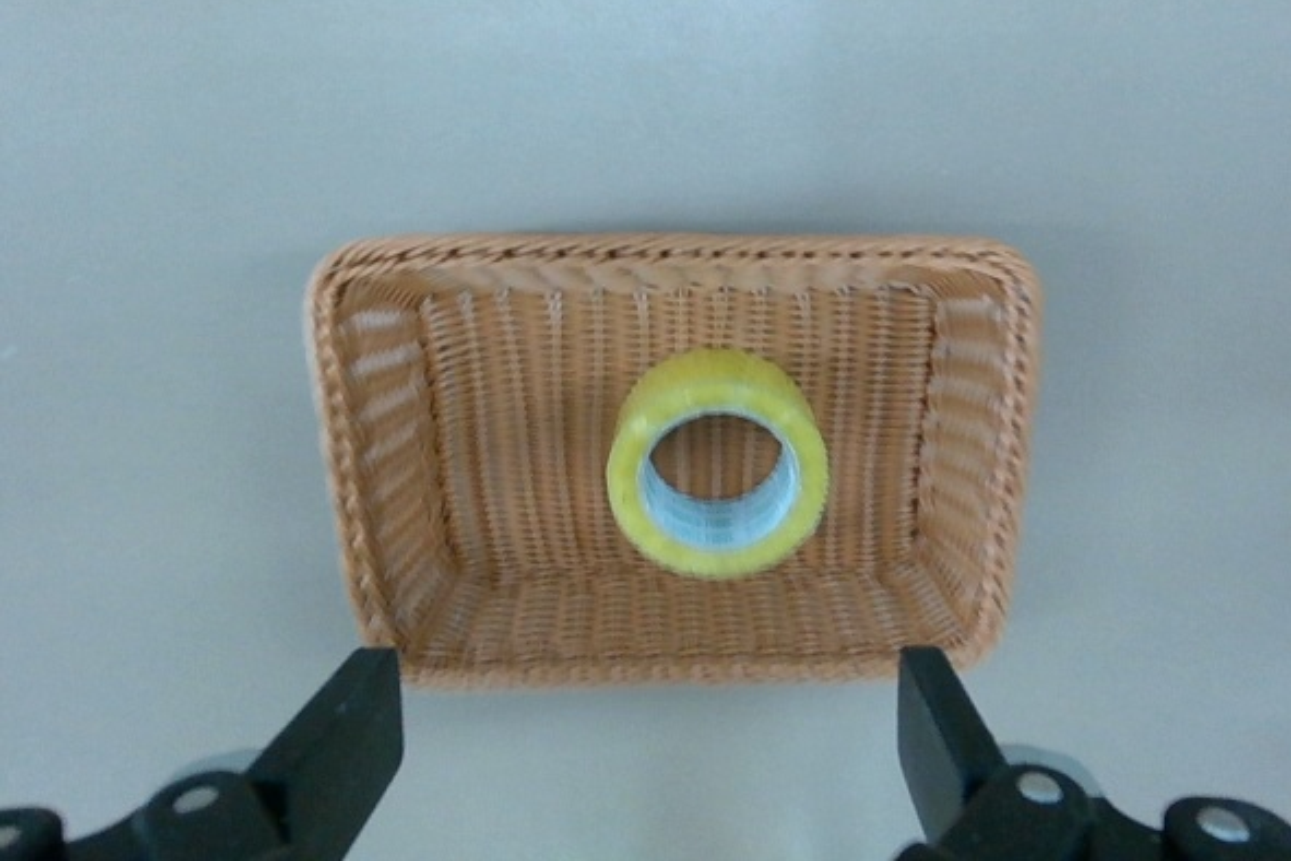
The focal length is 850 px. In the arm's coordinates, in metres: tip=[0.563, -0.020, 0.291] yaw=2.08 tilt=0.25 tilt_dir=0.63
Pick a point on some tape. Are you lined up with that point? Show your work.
Tape: pixel (745, 534)
Going straight down, the gripper lands at: (666, 286)
Offset right in the image ≈ 0.038 m
Offset up in the image ≈ -0.131 m
Image right, in the arm's axes = (cos(yaw), sin(yaw)) = (cos(2.08), sin(2.08)) = (-0.487, 0.873)
Image up, in the arm's axes = (-sin(yaw), cos(yaw)) = (-0.873, -0.487)
Move = offset right × image right + offset up × image up = 0.038 × (-0.487, 0.873) + (-0.131) × (-0.873, -0.487) = (0.096, 0.097) m
Goal = tip + move = (0.563, -0.020) + (0.096, 0.097) = (0.659, 0.077) m
Distance to move = √(0.096² + 0.097²) = 0.136 m
Lined up (within 0.02 m)? 0.136 ≥ 0.02, so no
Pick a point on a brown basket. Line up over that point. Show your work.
Brown basket: pixel (477, 357)
Going straight down, the gripper lands at: (666, 286)
Offset right in the image ≈ -0.103 m
Offset up in the image ≈ -0.039 m
Image right, in the arm's axes = (cos(yaw), sin(yaw)) = (cos(2.08), sin(2.08)) = (-0.487, 0.873)
Image up, in the arm's axes = (-sin(yaw), cos(yaw)) = (-0.873, -0.487)
Move = offset right × image right + offset up × image up = -0.103 × (-0.487, 0.873) + (-0.039) × (-0.873, -0.487) = (0.084, -0.071) m
Goal = tip + move = (0.563, -0.020) + (0.084, -0.071) = (0.647, -0.091) m
Distance to move = √(0.084² + (-0.071)²) = 0.110 m
Lined up to begin with (within 0.02 m)? 0.110 ≥ 0.02, so no
